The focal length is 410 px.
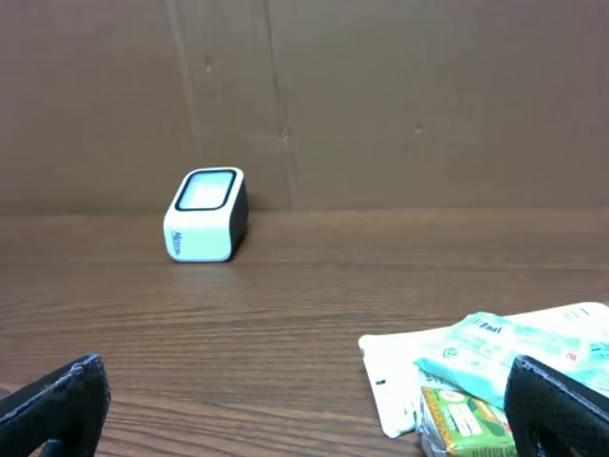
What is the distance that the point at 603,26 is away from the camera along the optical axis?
48.7 centimetres

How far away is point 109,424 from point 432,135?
0.51 m

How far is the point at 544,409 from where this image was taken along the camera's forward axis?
0.262ft

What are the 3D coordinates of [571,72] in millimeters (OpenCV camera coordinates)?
(338, -197, 514)

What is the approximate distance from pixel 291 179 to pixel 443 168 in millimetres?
231

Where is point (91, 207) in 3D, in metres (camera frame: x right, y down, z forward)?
(-0.394, -0.039, 0.761)

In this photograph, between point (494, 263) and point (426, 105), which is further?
point (426, 105)

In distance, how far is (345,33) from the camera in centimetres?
54.7

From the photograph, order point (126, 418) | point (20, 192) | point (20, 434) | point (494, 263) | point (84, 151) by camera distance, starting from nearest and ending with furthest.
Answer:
point (20, 434) → point (126, 418) → point (494, 263) → point (84, 151) → point (20, 192)

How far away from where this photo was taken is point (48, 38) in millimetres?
635

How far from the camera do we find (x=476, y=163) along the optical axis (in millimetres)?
585

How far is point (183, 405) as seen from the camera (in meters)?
0.32

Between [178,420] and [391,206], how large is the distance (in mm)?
438

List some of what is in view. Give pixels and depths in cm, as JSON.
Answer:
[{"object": "teal packet", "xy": [489, 353], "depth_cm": 26.2}, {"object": "green packet", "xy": [463, 422], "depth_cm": 22.9}, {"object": "cardboard wall", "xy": [410, 90], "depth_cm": 56.2}]

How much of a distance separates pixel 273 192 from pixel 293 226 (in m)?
0.10

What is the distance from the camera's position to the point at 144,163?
696 millimetres

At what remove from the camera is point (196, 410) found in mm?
319

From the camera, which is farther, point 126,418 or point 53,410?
point 126,418
